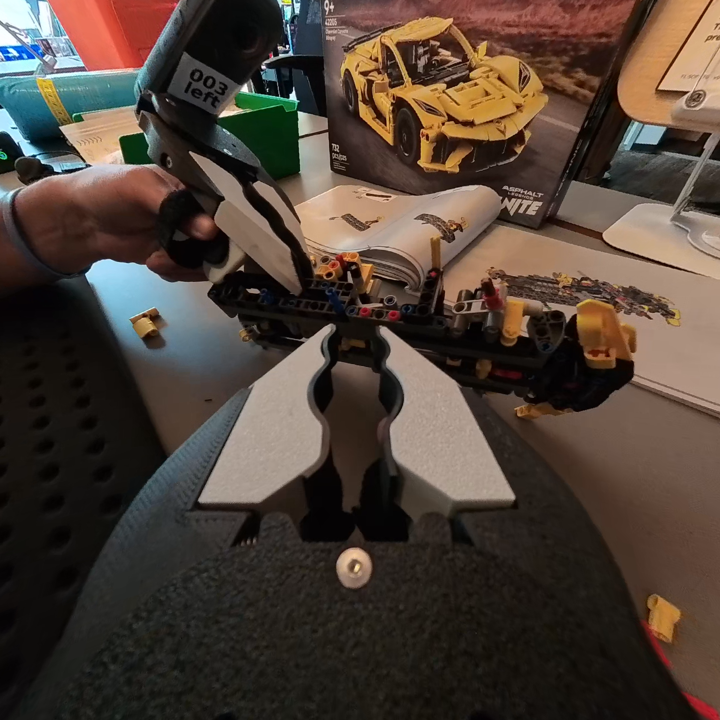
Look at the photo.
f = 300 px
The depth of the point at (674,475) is 7.1 in.
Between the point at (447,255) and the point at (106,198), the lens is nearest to the point at (106,198).
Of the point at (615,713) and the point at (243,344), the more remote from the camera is the point at (243,344).
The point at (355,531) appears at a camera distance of 6.5 in.
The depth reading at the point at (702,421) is 8.0 in.
